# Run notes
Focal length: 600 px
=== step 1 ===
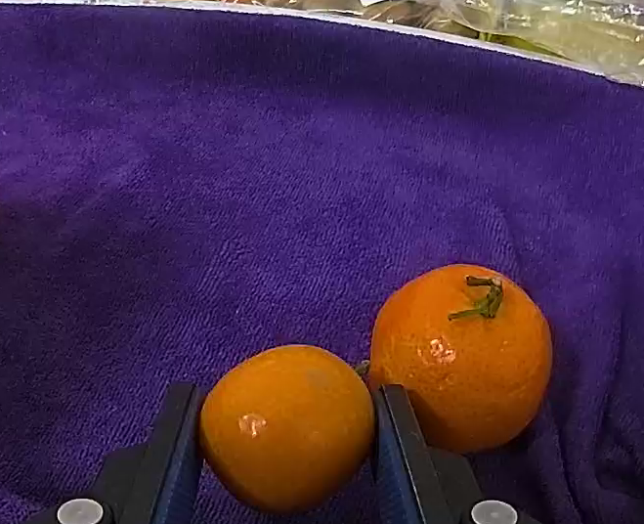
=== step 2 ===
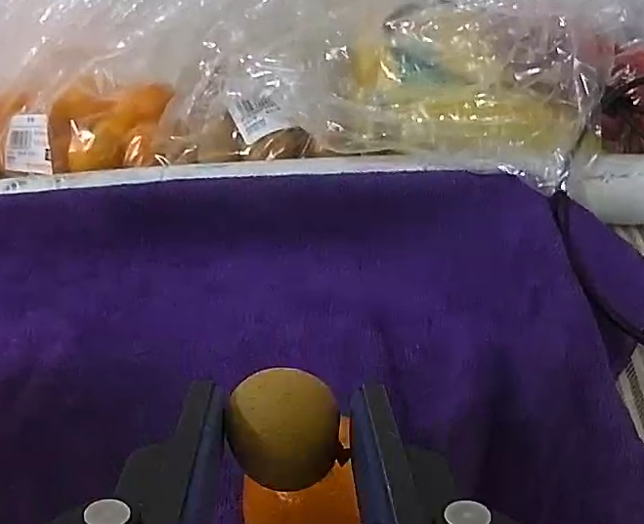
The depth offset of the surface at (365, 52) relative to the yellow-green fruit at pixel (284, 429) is 16.4 cm.
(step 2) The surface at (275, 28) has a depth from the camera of 29.5 cm.
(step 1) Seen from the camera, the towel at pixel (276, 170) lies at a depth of 21.3 cm.
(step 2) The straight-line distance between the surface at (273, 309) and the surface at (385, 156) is 8.2 cm.
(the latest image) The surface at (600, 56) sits 23.9 cm from the camera.
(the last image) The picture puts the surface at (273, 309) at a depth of 24.0 cm.
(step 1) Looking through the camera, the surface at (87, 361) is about 15.5 cm away.
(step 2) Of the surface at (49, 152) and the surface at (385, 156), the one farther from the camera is the surface at (49, 152).
